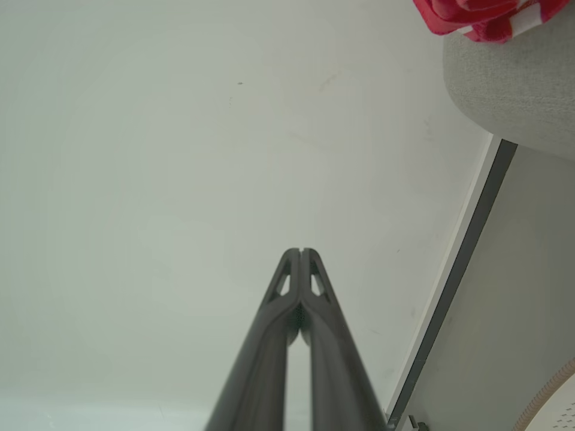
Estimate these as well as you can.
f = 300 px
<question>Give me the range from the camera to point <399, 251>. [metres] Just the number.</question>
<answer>0.711</answer>
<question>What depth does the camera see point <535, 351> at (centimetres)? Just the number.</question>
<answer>50.4</answer>
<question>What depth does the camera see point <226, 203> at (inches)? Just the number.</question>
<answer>26.3</answer>
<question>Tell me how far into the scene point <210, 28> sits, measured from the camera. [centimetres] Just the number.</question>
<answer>53.5</answer>
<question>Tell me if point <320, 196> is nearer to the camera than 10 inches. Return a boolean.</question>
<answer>False</answer>
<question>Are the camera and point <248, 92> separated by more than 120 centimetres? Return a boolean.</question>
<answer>False</answer>
